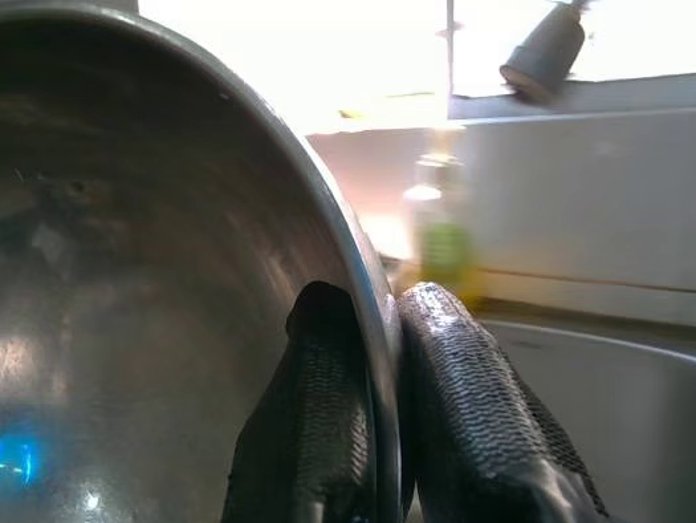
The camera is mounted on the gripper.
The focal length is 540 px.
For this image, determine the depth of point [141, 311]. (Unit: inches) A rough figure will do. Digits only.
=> 5
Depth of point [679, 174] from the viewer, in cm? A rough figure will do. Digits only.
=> 49
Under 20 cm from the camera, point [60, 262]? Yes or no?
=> Yes.
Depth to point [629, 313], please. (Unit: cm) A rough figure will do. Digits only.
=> 53
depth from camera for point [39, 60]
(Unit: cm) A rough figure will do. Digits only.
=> 10
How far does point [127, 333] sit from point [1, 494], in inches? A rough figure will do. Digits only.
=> 2
